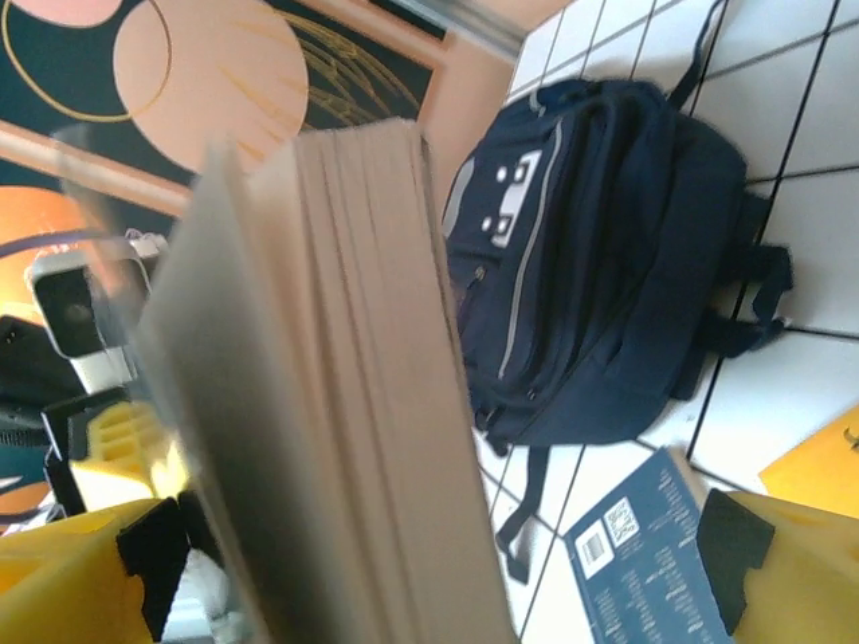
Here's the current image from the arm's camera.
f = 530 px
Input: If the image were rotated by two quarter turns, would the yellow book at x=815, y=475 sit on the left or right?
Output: left
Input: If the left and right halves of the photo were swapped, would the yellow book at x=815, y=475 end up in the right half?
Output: no
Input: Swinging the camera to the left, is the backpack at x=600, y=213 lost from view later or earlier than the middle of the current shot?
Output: earlier
